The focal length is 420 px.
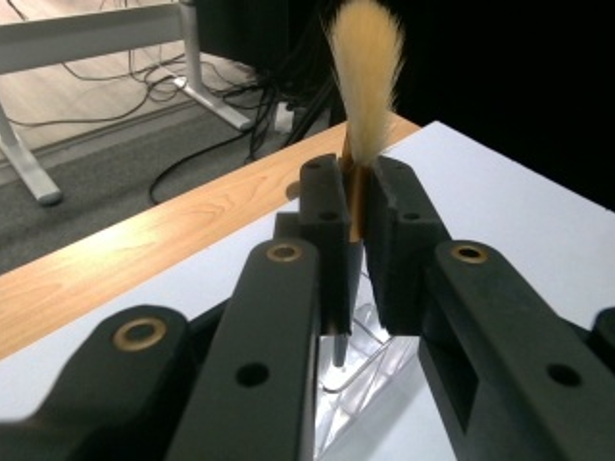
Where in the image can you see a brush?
(362, 106)

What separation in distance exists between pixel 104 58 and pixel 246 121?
92.9 cm

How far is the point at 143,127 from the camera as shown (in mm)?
1700

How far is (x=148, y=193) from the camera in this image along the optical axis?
4.662 ft

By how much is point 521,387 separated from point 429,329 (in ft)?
0.12

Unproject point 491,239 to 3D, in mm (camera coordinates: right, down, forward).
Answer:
(193, 9, 427)

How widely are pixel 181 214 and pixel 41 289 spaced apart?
0.14m

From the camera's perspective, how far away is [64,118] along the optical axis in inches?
66.65

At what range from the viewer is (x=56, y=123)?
65.72 inches

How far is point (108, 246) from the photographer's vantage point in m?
0.40

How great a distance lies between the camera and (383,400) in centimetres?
29.4

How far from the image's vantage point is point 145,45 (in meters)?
1.61

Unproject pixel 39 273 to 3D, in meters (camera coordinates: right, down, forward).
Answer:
(-0.234, 0.038, 0.375)

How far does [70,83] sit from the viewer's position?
1900mm

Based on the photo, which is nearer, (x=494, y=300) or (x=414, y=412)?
(x=494, y=300)

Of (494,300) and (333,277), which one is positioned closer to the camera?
(494,300)

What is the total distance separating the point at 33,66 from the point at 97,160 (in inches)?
13.38

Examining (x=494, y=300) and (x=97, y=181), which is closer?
(x=494, y=300)
